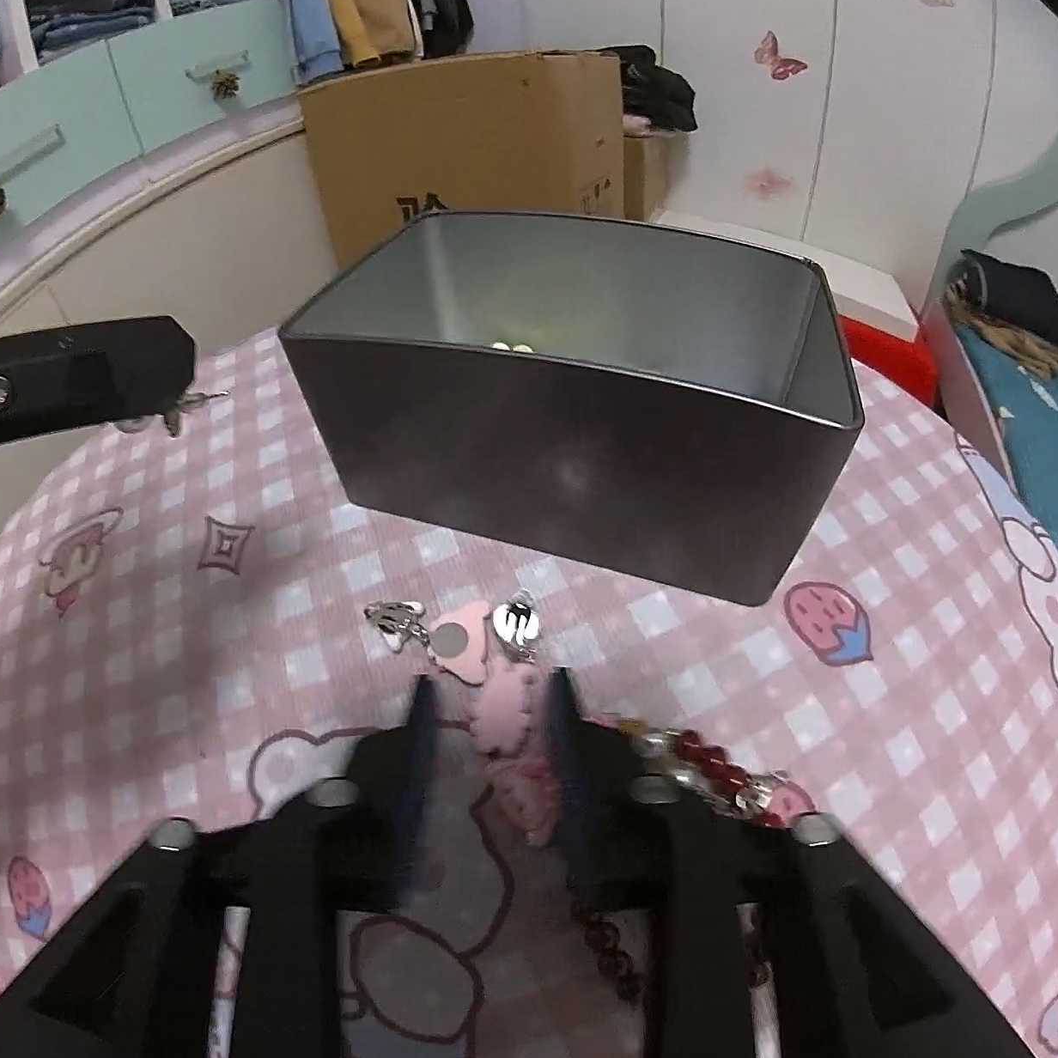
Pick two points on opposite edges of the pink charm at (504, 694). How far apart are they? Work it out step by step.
Real size ≈ 2.5 cm
Opposite edges: (493, 754), (511, 661)
Apparent size = √((511 − 493)² + (754 − 661)²) = 95 px
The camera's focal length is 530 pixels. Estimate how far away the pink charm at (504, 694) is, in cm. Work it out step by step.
Depth = focal length × real size / apparent size = 530 × 2.5 / 95 = 13.9 cm
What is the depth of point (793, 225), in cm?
98.1
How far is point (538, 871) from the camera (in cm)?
11.0
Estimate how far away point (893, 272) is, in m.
0.912
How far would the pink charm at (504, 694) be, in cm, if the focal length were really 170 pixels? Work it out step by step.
Depth = focal length × real size / apparent size = 170 × 2.5 / 95 = 4.5 cm
